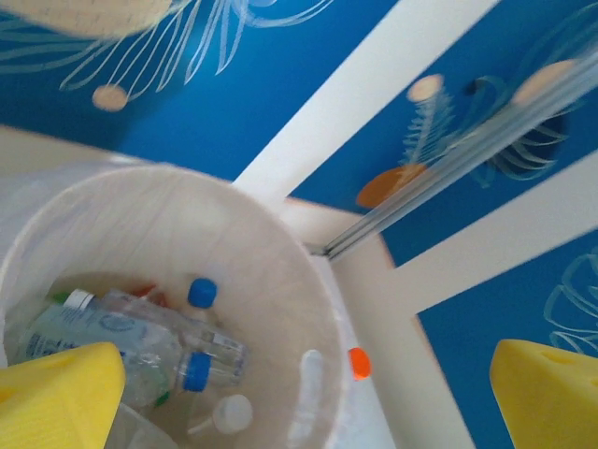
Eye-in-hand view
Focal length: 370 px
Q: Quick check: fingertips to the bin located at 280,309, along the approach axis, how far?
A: 9.5 in
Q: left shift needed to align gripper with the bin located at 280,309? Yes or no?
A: yes
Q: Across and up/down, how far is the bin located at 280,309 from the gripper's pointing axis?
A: left: 0.9 in; down: 7.0 in
